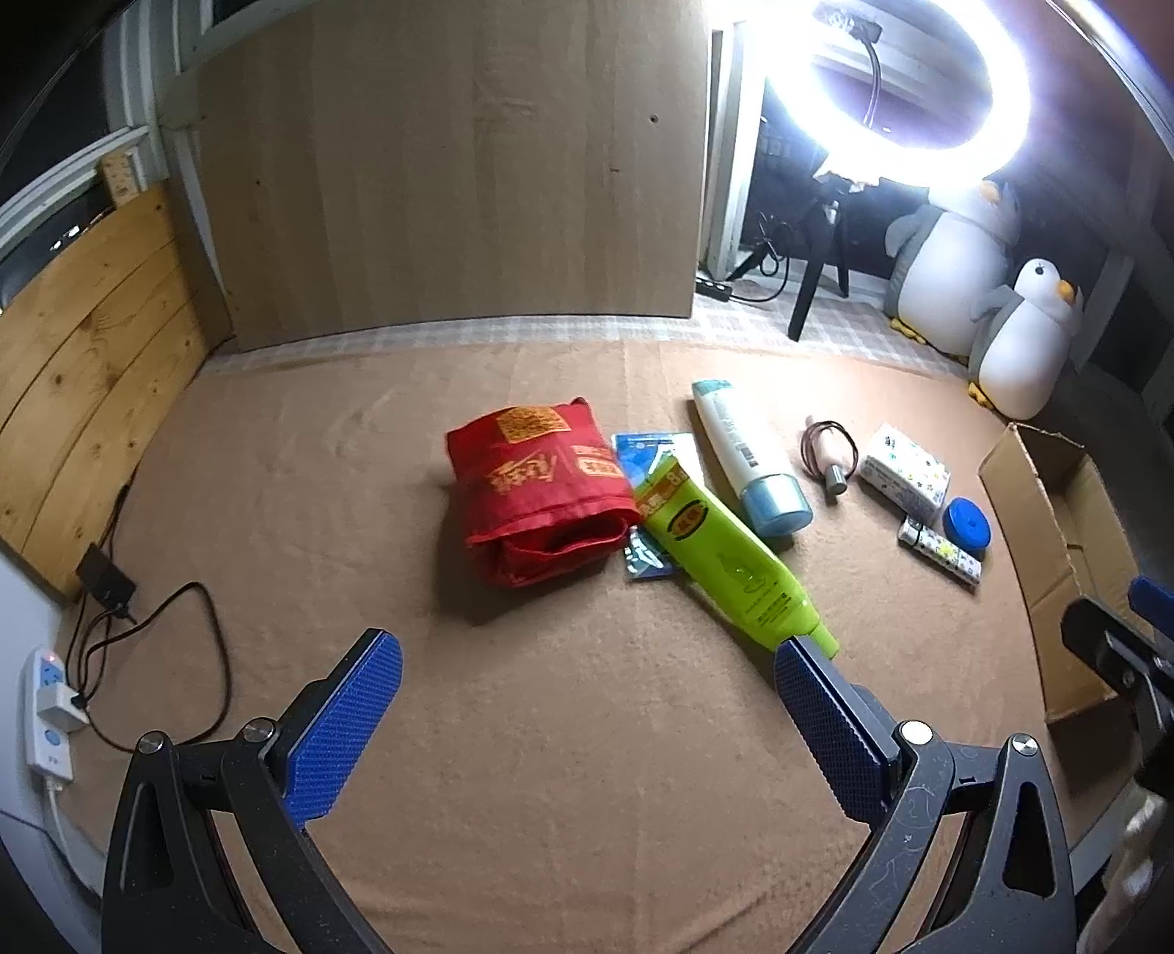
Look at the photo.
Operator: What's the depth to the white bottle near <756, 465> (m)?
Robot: 0.281 m from the camera.
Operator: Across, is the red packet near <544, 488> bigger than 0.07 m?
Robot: Yes.
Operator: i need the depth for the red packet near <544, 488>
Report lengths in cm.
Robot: Somewhere near 24.9 cm.
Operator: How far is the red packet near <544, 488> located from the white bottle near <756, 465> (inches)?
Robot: The distance is about 5.4 in.
